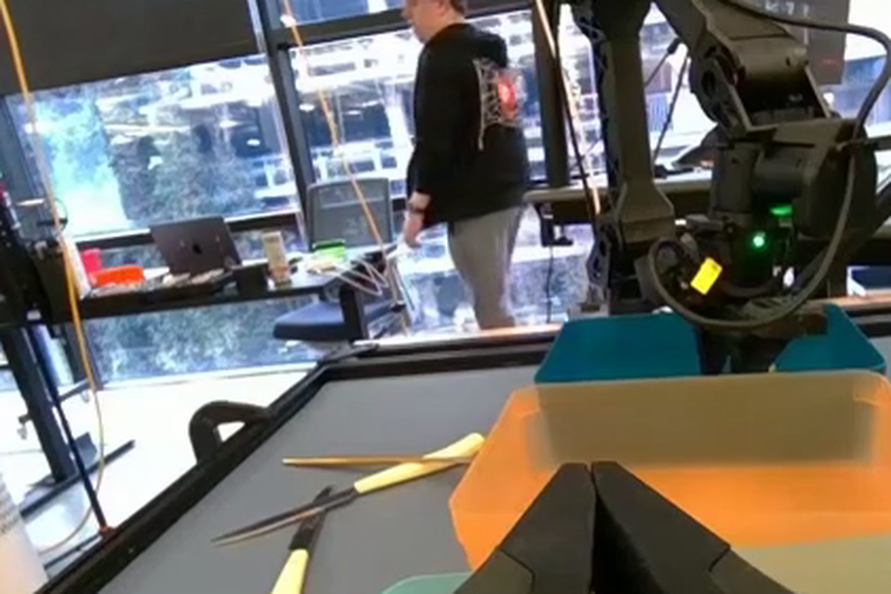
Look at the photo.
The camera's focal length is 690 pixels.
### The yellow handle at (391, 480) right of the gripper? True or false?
false

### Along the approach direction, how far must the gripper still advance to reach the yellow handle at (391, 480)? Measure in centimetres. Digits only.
37.4

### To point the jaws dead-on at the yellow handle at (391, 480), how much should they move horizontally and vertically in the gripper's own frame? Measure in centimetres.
left: 11.3, down: 20.7

